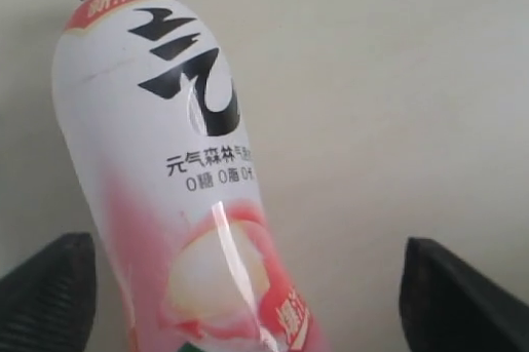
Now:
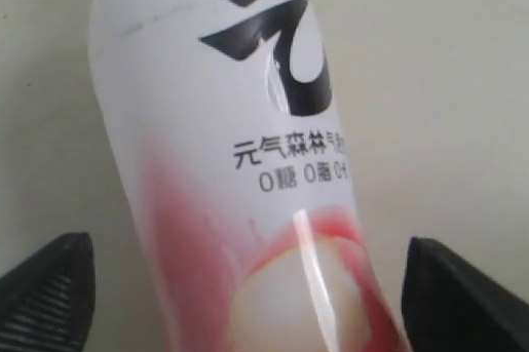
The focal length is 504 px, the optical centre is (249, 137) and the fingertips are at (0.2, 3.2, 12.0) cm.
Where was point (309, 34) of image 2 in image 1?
[221, 76]
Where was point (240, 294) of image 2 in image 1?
[175, 264]
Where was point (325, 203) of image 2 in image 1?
[235, 197]
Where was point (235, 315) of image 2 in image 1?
[172, 279]
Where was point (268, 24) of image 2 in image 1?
[188, 71]
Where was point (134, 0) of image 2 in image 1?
[87, 58]
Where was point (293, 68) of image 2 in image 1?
[207, 102]
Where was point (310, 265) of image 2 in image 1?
[225, 239]
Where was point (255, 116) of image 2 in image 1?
[181, 138]
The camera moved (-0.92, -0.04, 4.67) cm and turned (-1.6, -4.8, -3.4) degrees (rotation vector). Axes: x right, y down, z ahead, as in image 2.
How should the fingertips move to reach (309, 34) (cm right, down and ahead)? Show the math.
Match in image 1: (221, 76)
Lens distortion: small
With the camera's turn undone = (221, 76) rotated by (1.6, 4.8, 3.4) degrees = (267, 61)
Shift in x = 267 - 309 = -42 px
Pixels from centre = 267 - 249 = 18 px
Depth = (focal length * move right - pixels from centre * move ahead) / shift = (504 * (-0.92) - 18 * 4.67) / (-42) = (-463.68 - 84.06) / (-42) = -547.74 / (-42) = 13.0 cm
Right of the camera = (x - centre x) * depth / focal length = (309 - 249) * 13.0 / 504 = 1.5 cm
Down from the camera = (y - centre y) * depth / focal length = (34 - 137) * 13.0 / 504 = -2.7 cm
Offset = (right, down, depth) - fingertips = (1.5, -2.7, 13.0) - (0.2, 3.2, 12.0) = (1.3, -5.9, 1.0) cm
Is that point where the fingertips would close? no
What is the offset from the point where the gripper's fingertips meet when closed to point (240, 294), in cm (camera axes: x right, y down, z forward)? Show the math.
Match in image 1: (175, 264)
Lens distortion: small
With the camera's turn undone = (175, 264) rotated by (1.6, 4.8, 3.4) degrees = (211, 245)
Shift in y = 245 - 294 = -49 px
Pixels from centre = 245 - 137 = 108 px
Depth = (focal length * move down - pixels from centre * move ahead) / shift = (504 * (-0.04) - 108 * 4.67) / (-49) = (-20.16 - 504.36) / (-49) = -524.52 / (-49) = 10.7 cm
Right of the camera = (x - centre x) * depth / focal length = (240 - 249) * 10.7 / 504 = -0.2 cm
Down from the camera = (y - centre y) * depth / focal length = (294 - 137) * 10.7 / 504 = 3.3 cm
Offset = (right, down, depth) - fingertips = (-0.2, 3.3, 10.7) - (0.2, 3.2, 12.0) = (-0.4, 0.1, -1.3) cm
Is that point where the fingertips would close? yes
